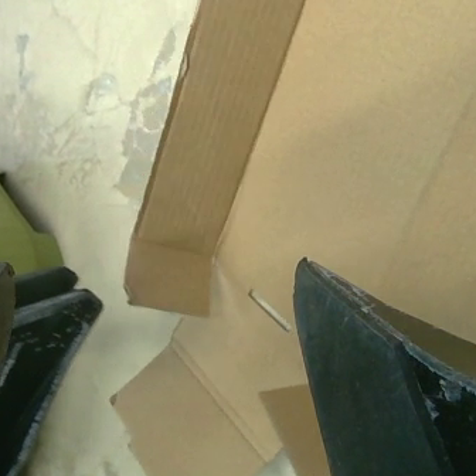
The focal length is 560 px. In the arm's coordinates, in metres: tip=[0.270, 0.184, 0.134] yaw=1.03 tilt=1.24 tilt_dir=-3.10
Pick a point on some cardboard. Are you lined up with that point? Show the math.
Cardboard: at (398, 114)
Where the gripper would land if it went straight down: (413, 258)
Gap right in the picture: about -0.004 m
Gap up in the picture: about 0.056 m
Picture right, in the arm's axes = (cos(yaw), sin(yaw)) = (cos(1.03), sin(1.03)) = (0.515, 0.857)
Picture up, in the arm's axes = (-sin(yaw), cos(yaw)) = (-0.857, 0.515)
Move = gap right * picture right + gap up * picture up = -0.004 * (0.515, 0.857) + 0.056 * (-0.857, 0.515) = (-0.050, 0.025) m
Target = tip + move = (0.270, 0.184) + (-0.050, 0.025) = (0.220, 0.209) m
Distance to move = sqrt((-0.050)^2 + 0.025^2) = 0.056 m
Lined up (within 0.02 m)? 0.056 >= 0.02, so no
